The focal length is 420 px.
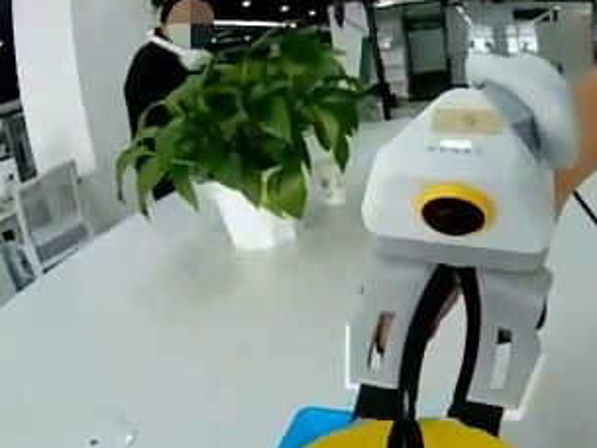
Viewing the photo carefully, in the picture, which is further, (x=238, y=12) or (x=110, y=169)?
(x=238, y=12)

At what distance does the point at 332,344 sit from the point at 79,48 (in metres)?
3.088

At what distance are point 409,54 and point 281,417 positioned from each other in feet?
18.771

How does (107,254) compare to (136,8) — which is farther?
(136,8)

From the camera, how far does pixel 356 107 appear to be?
593mm

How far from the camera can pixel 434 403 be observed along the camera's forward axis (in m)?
0.293

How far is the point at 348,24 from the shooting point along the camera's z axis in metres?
1.899

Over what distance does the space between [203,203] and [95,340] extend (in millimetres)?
574

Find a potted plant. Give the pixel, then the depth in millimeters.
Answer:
(246, 122), 530 millimeters

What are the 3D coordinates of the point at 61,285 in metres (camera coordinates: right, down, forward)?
(-0.492, 0.117, 0.742)

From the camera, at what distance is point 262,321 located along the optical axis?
0.473 m

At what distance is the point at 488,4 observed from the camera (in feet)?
15.359

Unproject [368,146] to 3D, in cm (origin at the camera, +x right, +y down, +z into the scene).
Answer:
(21.3, -24.3, 126.9)

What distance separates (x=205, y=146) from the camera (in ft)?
1.831

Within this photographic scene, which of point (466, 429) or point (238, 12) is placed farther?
point (238, 12)

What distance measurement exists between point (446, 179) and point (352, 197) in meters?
0.702

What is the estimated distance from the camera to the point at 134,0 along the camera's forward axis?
2952mm

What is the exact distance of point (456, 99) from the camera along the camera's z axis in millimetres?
142
